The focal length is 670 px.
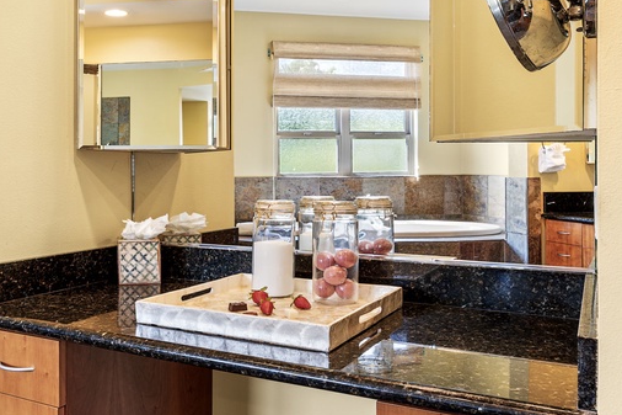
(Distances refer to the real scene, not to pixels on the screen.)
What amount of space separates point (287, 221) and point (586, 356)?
3.10ft

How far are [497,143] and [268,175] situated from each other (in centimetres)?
65

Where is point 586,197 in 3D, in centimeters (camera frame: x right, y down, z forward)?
(57, -2, 149)

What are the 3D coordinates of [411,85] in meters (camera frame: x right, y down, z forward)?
(0.25, -0.31, 1.73)

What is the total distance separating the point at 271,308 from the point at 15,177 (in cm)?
81

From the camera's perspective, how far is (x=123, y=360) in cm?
172

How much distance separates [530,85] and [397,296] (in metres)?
0.57

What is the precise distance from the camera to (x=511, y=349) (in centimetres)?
134

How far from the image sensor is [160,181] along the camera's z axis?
2.19 metres

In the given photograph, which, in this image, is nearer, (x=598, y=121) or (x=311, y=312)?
(x=598, y=121)

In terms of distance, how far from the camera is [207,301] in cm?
160

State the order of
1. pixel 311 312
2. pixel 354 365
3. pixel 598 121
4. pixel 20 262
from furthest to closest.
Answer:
1. pixel 20 262
2. pixel 311 312
3. pixel 354 365
4. pixel 598 121

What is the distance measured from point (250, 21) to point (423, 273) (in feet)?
2.87

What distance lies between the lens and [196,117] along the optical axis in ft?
6.47

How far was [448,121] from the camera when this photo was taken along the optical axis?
1.68 metres

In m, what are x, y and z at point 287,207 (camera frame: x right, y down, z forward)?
(-0.07, 0.00, 1.88)

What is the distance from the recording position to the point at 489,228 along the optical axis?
1657mm

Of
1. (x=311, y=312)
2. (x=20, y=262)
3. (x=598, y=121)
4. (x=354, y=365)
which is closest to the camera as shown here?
(x=598, y=121)

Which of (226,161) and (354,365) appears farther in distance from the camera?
(226,161)

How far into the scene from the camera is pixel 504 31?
122cm

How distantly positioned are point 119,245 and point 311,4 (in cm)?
88

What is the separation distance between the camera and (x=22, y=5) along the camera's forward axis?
1.72 meters

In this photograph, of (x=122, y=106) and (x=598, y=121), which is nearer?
(x=598, y=121)
